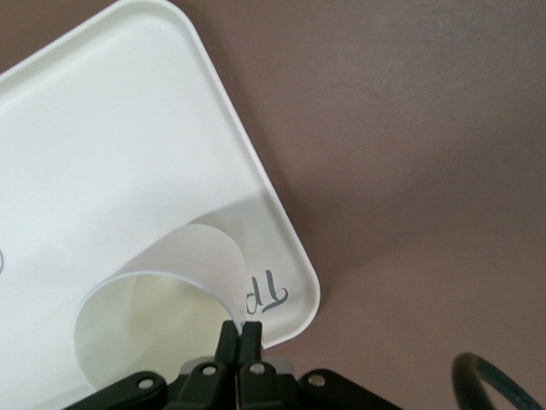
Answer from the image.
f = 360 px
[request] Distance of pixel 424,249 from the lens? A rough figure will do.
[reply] 22 cm
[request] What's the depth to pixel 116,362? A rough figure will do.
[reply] 17 cm
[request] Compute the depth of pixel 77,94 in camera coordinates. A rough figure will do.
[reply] 22 cm
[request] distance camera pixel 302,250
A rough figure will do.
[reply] 22 cm
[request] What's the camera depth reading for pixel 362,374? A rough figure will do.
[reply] 24 cm
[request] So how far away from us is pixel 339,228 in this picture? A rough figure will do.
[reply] 22 cm
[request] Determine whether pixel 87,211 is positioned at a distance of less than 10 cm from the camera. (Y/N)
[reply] N
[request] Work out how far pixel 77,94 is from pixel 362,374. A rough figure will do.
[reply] 26 cm
